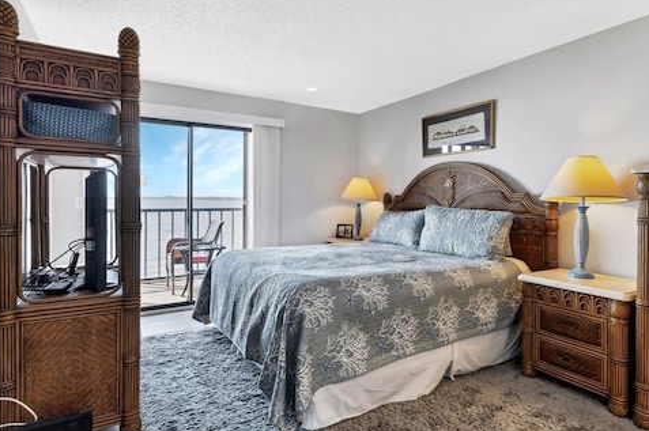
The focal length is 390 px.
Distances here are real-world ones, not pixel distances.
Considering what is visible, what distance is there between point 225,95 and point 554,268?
372 centimetres

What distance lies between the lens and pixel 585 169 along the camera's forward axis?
2411mm

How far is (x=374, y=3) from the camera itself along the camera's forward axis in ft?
7.86

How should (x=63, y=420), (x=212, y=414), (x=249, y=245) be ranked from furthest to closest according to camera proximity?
(x=249, y=245), (x=212, y=414), (x=63, y=420)

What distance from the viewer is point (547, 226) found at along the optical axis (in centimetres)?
295

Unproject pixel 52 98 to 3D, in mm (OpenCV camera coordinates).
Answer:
(-1311, -567, 1998)

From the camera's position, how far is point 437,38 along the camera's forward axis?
2.89 meters

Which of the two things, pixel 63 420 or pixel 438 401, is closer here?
pixel 63 420

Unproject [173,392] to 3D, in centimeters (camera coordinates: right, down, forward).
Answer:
(-92, 109, 249)

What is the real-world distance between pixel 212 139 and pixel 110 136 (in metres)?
3.05

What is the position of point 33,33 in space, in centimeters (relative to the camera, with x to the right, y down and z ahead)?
(-195, -123, 279)

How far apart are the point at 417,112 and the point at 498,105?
1097 millimetres

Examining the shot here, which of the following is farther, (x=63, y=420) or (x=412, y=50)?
(x=412, y=50)

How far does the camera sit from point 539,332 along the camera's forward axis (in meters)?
2.53

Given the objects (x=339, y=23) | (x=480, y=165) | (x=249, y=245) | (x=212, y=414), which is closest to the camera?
(x=212, y=414)

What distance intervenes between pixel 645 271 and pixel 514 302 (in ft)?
2.99

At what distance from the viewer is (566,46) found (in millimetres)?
2917

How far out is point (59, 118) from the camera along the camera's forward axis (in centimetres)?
185

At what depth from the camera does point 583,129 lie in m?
2.81

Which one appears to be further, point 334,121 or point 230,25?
point 334,121

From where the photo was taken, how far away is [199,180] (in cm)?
492

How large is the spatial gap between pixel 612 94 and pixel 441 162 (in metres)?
1.67

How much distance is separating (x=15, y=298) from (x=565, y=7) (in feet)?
10.9
